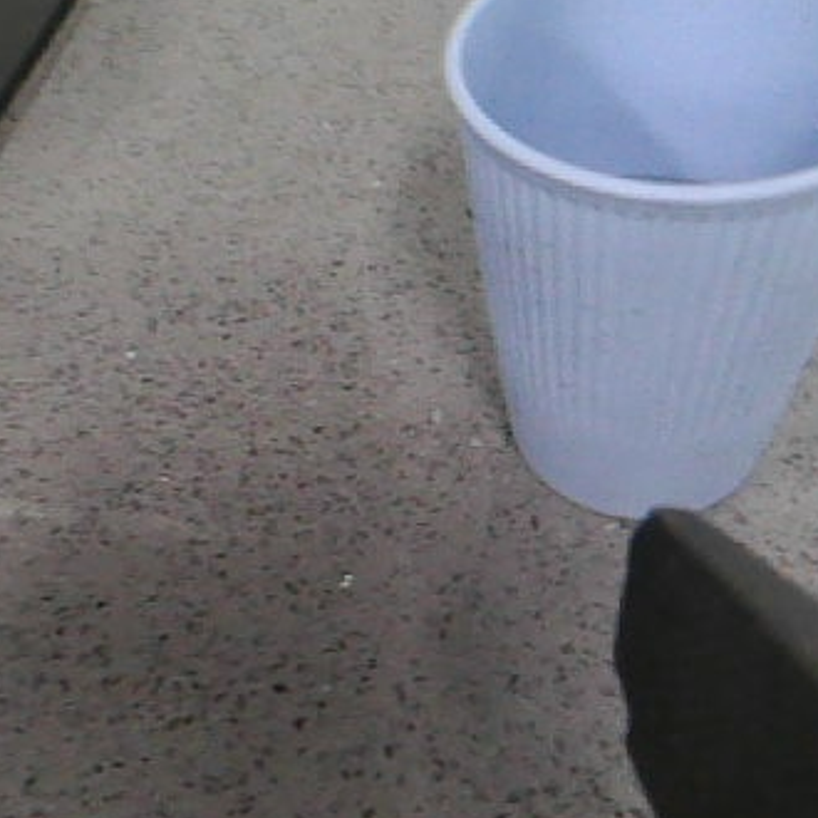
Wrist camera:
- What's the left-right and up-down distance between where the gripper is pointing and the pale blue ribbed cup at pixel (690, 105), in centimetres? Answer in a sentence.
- Shift it 9 cm to the right and 1 cm up.
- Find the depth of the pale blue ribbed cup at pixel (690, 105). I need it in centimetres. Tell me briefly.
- 26 cm, roughly.
